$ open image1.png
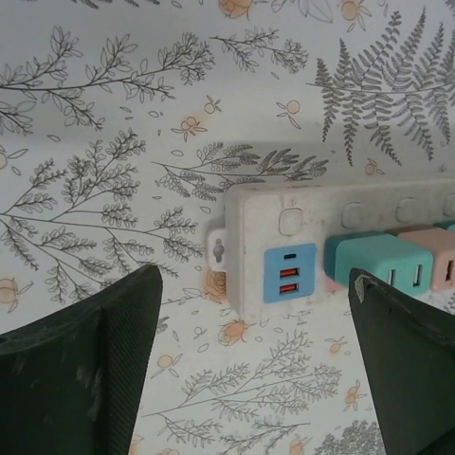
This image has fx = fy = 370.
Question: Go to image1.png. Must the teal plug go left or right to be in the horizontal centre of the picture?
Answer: Left.

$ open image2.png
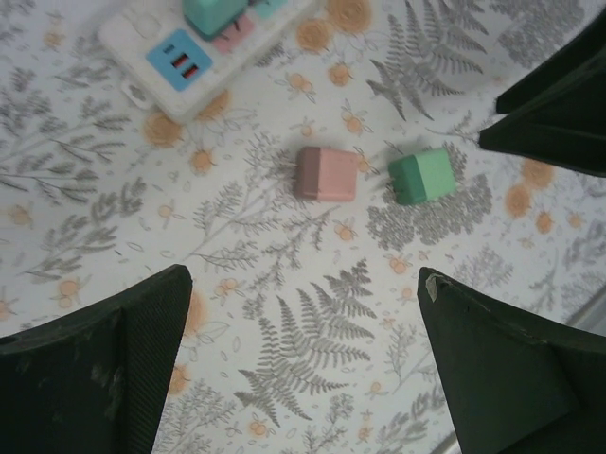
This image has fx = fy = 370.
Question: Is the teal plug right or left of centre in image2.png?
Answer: Right.

